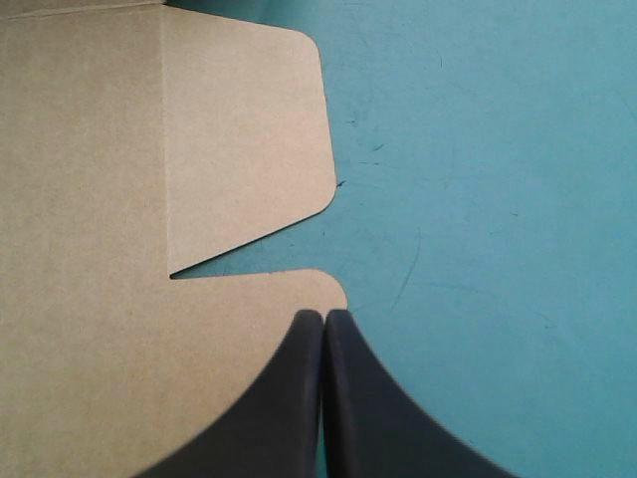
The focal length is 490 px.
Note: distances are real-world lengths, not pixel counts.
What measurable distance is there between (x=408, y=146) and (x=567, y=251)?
108 millimetres

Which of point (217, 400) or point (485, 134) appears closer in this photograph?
point (217, 400)

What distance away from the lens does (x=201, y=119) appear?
0.297m

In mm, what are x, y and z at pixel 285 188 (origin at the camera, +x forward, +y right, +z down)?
(286, -19, -16)

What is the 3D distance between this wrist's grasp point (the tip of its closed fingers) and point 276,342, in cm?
13.8

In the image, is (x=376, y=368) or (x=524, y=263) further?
(x=524, y=263)

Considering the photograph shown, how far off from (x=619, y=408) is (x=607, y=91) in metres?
0.189

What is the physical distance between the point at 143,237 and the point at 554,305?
229 mm

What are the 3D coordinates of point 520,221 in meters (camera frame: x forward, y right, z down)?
(0.285, 0.117, 0.003)

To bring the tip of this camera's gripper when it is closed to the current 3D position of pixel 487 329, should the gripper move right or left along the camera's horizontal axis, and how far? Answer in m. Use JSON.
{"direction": "right", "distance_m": 0.090}

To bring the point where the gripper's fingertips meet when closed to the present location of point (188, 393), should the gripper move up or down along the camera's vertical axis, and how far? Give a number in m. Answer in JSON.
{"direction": "down", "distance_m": 0.055}

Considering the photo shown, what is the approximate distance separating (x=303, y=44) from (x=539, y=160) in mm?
163

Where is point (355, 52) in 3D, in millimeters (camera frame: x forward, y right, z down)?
(315, 25, -104)

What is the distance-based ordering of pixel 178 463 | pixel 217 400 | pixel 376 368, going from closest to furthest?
1. pixel 178 463
2. pixel 376 368
3. pixel 217 400

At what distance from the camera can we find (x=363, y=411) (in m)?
0.077

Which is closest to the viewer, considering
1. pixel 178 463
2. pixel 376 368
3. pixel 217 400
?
pixel 178 463

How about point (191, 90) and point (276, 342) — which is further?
point (191, 90)

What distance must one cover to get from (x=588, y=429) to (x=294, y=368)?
0.762 ft

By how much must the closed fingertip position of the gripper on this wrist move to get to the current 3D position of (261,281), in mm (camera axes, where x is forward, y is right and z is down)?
(145, -32, 4)

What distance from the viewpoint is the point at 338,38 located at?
1.042ft

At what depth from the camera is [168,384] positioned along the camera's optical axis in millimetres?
244

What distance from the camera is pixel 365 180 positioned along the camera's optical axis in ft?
0.949

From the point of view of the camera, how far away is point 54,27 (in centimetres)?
31.1

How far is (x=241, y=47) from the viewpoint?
0.313m

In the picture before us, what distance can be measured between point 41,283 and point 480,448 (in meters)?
0.242

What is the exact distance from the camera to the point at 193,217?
27.8 centimetres

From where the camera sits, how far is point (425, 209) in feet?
0.936
